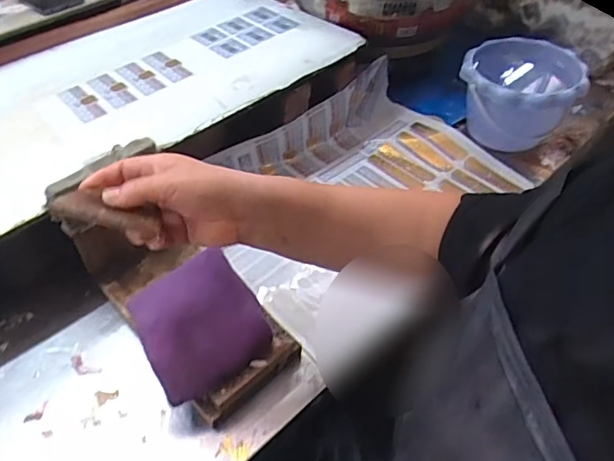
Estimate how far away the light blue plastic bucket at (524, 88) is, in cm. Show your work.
Endpoints: (459, 77), (588, 77)
Real size ~ 18.4 cm
Size in the image = 588 - 459 = 129 px
Focal length ~ 510 px
Depth = focal length * real size / size in the image = 510 * 18.4 / 129 = 72.7 cm
